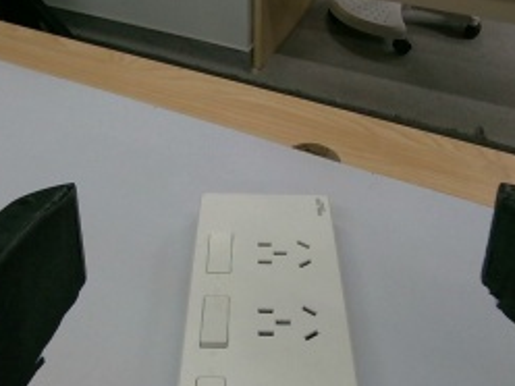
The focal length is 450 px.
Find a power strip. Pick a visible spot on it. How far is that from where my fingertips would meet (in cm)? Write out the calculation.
Where the fingertips would meet: at (277, 198), depth ≈ 11.2 cm
Power strip: at (266, 318), depth ≈ 23.6 cm
Forward = object depth - fingertip depth = 23.6 - 11.2 = 12.4 cm
Right of the fingertips ≈ 0.4 cm
Down from the fingertips ≈ 7.0 cm
Straight-line distance = sqrt(forward^2 + right^2 + down^2) = sqrt(12.4^2 + 0.4^2 + 7.0^2) = 14.2 cm
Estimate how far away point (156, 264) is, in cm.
29.0
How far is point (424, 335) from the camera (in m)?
0.255
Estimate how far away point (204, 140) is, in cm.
38.1
